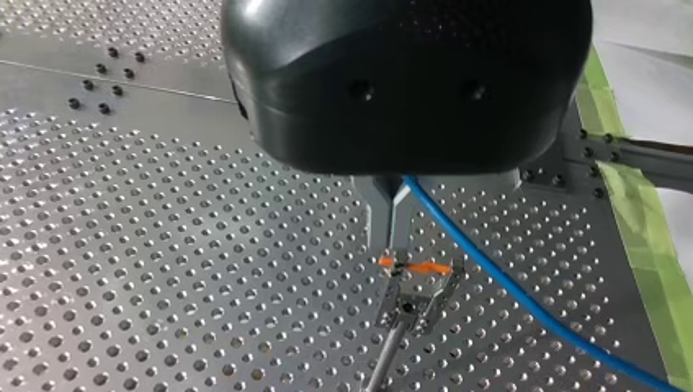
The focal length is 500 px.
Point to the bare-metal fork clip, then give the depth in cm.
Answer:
(414,299), 25.9 cm

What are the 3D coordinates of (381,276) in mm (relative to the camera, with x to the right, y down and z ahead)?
(24, 54, 408)

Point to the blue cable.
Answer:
(505,286)

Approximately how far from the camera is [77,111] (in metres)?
0.485

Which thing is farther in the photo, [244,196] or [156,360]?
[244,196]

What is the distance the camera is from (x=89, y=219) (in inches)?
16.05

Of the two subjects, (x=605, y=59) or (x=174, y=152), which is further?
(x=605, y=59)

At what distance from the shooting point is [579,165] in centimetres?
52.6

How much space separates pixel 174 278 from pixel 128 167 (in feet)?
0.421

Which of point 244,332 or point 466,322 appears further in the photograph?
point 466,322

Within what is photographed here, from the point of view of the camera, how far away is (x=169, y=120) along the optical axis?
49.3 centimetres

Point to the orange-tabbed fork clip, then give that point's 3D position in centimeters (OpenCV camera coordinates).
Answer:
(435, 267), at (3.8, 2.5, 22.6)

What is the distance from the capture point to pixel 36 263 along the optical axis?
37.7 cm

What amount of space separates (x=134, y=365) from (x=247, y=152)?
218 mm

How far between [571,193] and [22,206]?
498mm

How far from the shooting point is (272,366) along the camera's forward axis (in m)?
0.350

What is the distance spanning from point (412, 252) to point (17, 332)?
299 mm

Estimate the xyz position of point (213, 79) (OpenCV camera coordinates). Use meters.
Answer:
(-0.151, -0.144, 0.542)

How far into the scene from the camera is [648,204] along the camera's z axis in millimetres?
494

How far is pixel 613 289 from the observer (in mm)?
429
